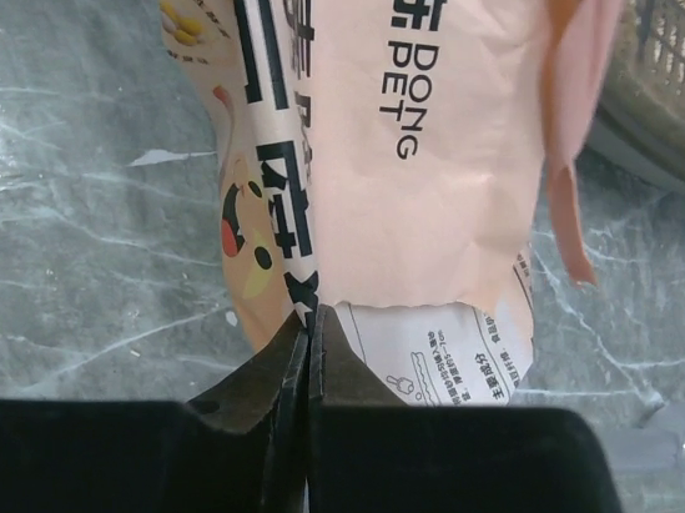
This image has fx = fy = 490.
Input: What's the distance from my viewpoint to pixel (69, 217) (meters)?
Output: 0.221 m.
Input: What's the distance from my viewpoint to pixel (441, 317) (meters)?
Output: 0.164 m.
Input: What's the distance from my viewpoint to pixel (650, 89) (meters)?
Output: 0.250 m.
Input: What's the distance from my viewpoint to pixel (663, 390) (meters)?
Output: 0.383 m.
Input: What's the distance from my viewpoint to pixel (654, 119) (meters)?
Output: 0.258 m.
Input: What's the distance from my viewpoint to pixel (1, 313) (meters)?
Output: 0.213 m.
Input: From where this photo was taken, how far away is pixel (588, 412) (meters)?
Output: 0.354 m.
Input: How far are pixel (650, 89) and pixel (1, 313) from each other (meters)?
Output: 0.330 m.
